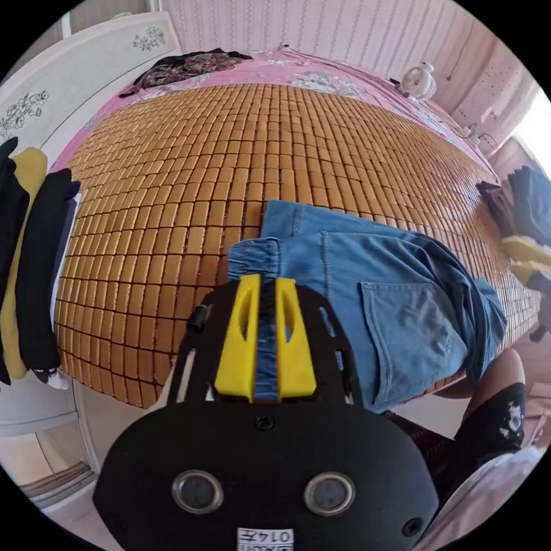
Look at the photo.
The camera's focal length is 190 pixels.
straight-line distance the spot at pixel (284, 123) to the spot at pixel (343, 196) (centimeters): 25.7
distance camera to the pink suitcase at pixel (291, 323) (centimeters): not in the image
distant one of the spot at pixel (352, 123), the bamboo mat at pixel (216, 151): spot at pixel (352, 123)
